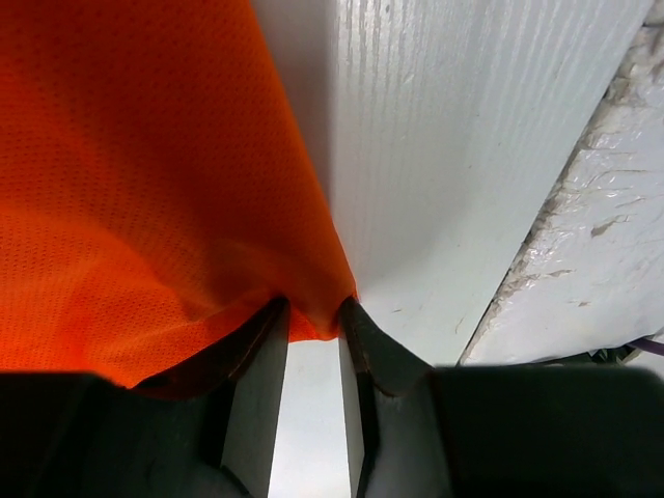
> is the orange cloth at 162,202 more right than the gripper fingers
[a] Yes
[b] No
b
